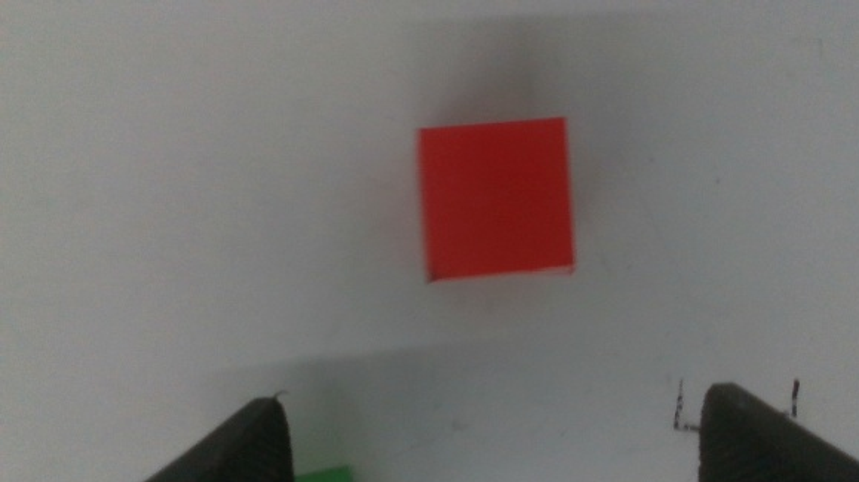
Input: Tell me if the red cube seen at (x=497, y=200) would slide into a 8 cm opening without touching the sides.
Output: Yes
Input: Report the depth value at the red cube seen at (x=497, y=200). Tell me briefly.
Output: Somewhere near 21.9 cm.
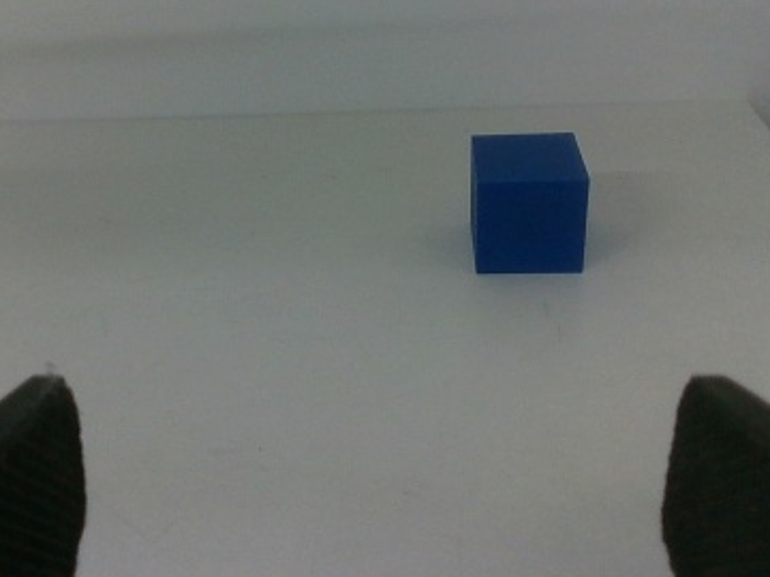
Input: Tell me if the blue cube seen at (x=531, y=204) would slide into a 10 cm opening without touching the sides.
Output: Yes
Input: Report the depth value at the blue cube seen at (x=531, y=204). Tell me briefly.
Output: Somewhere near 43.4 cm.
